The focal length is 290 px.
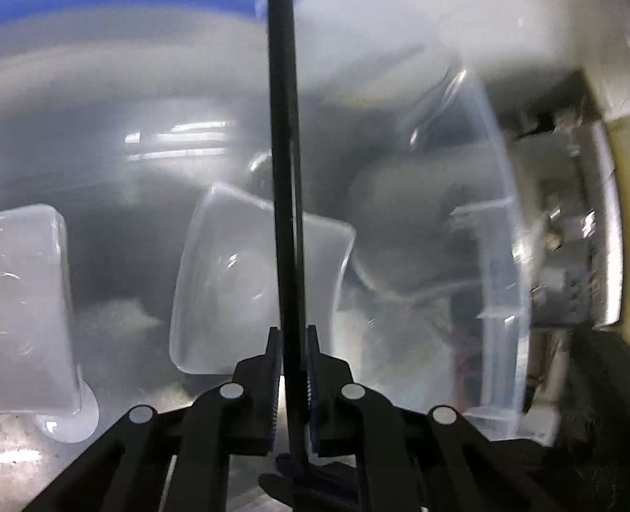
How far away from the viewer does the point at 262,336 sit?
0.502 feet

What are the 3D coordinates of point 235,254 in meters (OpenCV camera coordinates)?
(-0.040, -0.001, 0.143)

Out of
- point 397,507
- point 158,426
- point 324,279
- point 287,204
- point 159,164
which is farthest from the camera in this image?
point 324,279

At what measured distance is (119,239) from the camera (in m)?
0.12

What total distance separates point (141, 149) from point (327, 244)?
0.393ft

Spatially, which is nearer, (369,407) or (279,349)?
(369,407)

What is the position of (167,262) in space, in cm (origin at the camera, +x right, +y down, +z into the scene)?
(-7.2, 0.3, 13.1)

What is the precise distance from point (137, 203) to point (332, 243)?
0.376 ft

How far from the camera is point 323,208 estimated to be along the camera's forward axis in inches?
7.85

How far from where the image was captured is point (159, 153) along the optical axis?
0.424 feet

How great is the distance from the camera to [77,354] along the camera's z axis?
0.10m

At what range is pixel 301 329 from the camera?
0.10 m

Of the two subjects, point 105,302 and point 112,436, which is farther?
point 105,302

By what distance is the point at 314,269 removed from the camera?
0.17 metres

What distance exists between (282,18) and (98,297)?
0.14 m

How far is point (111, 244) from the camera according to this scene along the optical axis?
11.4cm

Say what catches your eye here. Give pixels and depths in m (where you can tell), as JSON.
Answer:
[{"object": "thin black utensil", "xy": [285, 158], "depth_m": 0.086}, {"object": "large translucent plastic tub", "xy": [505, 224]}]
